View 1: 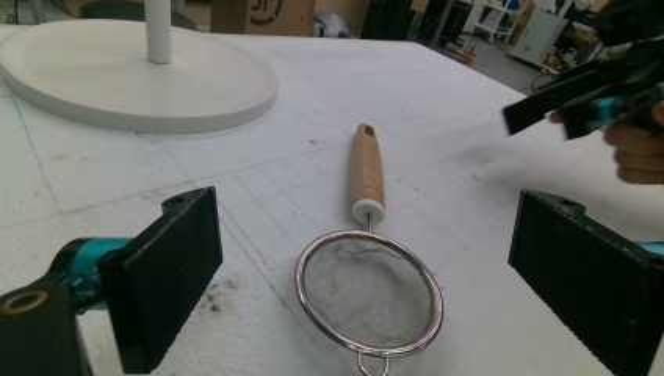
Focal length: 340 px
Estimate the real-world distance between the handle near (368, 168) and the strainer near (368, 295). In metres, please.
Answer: The distance separating the handle near (368, 168) and the strainer near (368, 295) is roughly 0.090 metres.
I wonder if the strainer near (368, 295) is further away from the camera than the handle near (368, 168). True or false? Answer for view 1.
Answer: False
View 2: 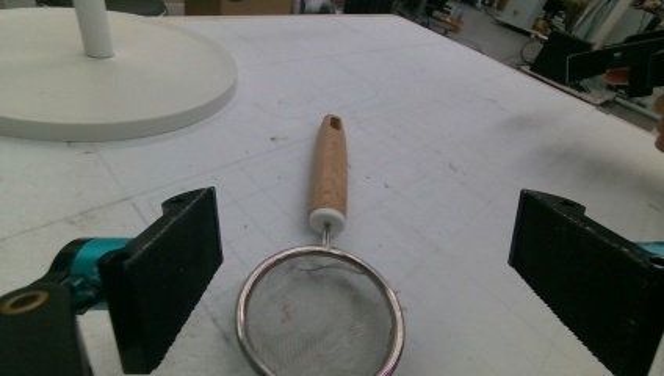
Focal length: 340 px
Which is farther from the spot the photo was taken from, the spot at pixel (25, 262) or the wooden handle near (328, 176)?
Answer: Of the spot at pixel (25, 262) and the wooden handle near (328, 176), the more remote from the camera is the wooden handle near (328, 176).
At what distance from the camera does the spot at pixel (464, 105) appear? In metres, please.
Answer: The range from the camera to the spot at pixel (464, 105) is 0.397 metres.
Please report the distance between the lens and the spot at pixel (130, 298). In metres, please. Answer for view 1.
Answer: From the lens, the spot at pixel (130, 298) is about 0.058 metres away.
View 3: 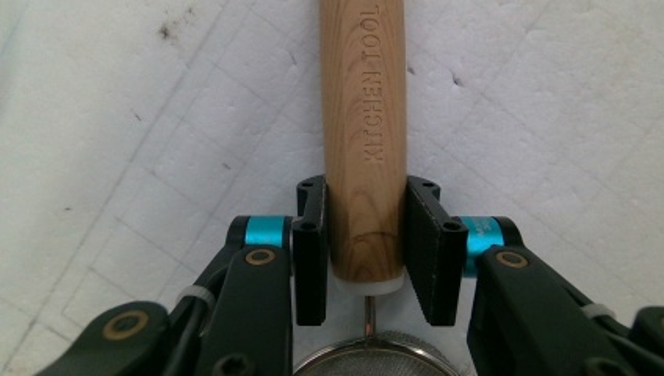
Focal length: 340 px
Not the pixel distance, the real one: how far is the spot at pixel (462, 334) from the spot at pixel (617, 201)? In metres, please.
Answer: Taking depth into account, the spot at pixel (462, 334) and the spot at pixel (617, 201) are 0.065 metres apart.
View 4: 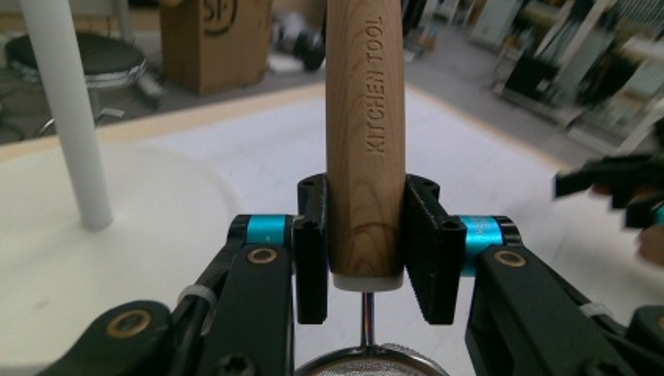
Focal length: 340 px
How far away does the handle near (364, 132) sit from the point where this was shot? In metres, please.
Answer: The handle near (364, 132) has a depth from the camera of 0.082 metres.
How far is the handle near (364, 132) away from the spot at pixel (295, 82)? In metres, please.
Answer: The vector from the handle near (364, 132) to the spot at pixel (295, 82) has a length of 2.269 metres.
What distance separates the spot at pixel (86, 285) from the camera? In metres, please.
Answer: The distance from the camera to the spot at pixel (86, 285) is 0.211 metres.
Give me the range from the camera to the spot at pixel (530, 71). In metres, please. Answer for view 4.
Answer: Relative to the camera, the spot at pixel (530, 71) sits at a depth of 2.680 metres.
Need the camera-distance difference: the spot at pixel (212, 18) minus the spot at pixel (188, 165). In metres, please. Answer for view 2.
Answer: The camera's distance to the spot at pixel (212, 18) is greater than its distance to the spot at pixel (188, 165) by 0.210 metres.
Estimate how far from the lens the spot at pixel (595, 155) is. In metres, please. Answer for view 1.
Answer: From the look of it, the spot at pixel (595, 155) is 0.447 metres from the camera.
